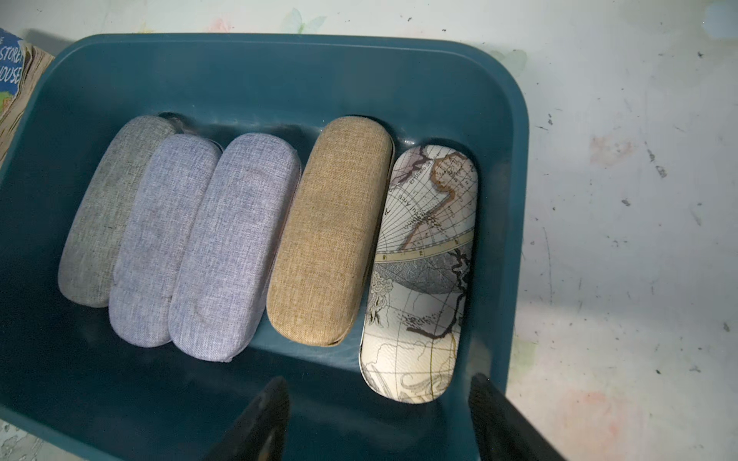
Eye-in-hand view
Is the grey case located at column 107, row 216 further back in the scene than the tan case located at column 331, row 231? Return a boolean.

True

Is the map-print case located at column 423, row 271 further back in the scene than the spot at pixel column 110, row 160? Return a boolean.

False

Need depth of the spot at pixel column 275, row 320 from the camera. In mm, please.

170 mm.

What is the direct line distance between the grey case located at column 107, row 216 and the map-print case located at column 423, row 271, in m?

0.256 m.

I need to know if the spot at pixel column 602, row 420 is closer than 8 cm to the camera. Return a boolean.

False

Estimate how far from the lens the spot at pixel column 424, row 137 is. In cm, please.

21.1 cm.

